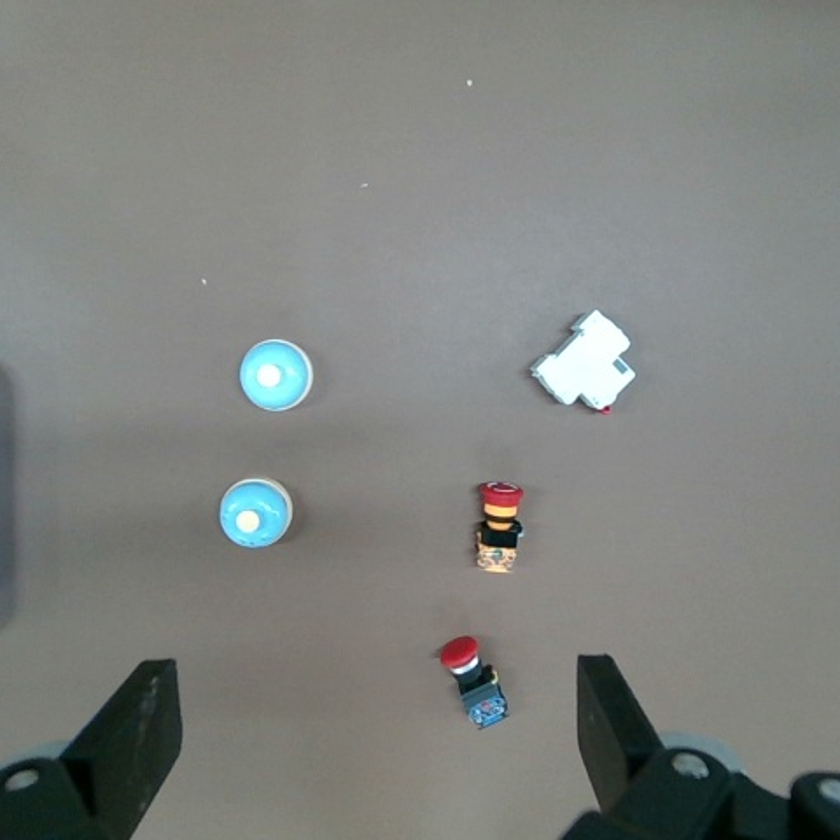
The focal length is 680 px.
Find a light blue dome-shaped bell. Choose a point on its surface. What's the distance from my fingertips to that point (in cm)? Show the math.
Where the fingertips would meet: at (377, 669), depth ≈ 16.4 cm
Light blue dome-shaped bell: at (275, 371), depth ≈ 57.2 cm
Ahead = object depth - fingertip depth = 57.2 - 16.4 = 40.8 cm
Right of the fingertips ≈ -11.3 cm
Down from the fingertips ≈ -10.3 cm
Distance = √(ahead² + right² + down²) = √(40.8² + (-11.3)² + (-10.3)²) = 43.6 cm
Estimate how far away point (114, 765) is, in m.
0.118
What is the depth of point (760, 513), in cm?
63.5
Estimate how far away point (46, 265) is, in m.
0.603
